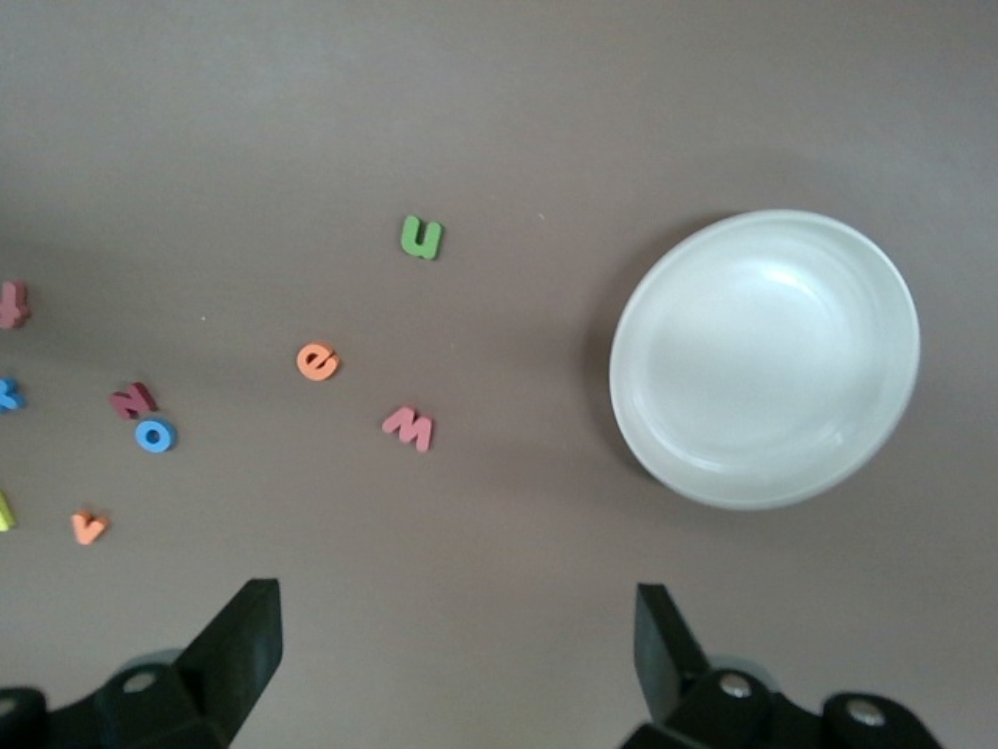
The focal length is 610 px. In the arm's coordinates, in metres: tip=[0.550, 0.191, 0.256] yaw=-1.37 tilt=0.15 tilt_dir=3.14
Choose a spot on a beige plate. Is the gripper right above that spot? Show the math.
Beige plate: at (764, 359)
Where the gripper would land: (494, 362)
Offset right in the picture ≈ 0.183 m
Offset up in the picture ≈ 0.003 m
Picture right, in the arm's axes = (cos(yaw), sin(yaw)) = (cos(-1.37), sin(-1.37)) = (0.199, -0.980)
Picture up, in the arm's axes = (-sin(yaw), cos(yaw)) = (0.980, 0.199)
Move = offset right × picture right + offset up × picture up = 0.183 × (0.199, -0.980) + 0.003 × (0.980, 0.199) = (0.039, -0.179) m
New position = tip + move = (0.550, 0.191) + (0.039, -0.179) = (0.589, 0.012) m
Distance to move = √(0.039² + (-0.179)²) = 0.183 m
Lined up (within 0.02 m)? 0.183 ≥ 0.02, so no
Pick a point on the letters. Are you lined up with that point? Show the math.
Letters: at (406, 425)
Where the gripper would land: (494, 362)
Offset right in the picture ≈ -0.063 m
Offset up in the picture ≈ -0.044 m
Picture right, in the arm's axes = (cos(yaw), sin(yaw)) = (cos(-1.37), sin(-1.37)) = (0.199, -0.980)
Picture up, in the arm's axes = (-sin(yaw), cos(yaw)) = (0.980, 0.199)
Move = offset right × picture right + offset up × picture up = -0.063 × (0.199, -0.980) + (-0.044) × (0.980, 0.199) = (-0.056, 0.053) m
New position = tip + move = (0.550, 0.191) + (-0.056, 0.053) = (0.494, 0.244) m
Distance to move = √((-0.056)² + 0.053²) = 0.077 m
Lined up (within 0.02 m)? 0.077 ≥ 0.02, so no
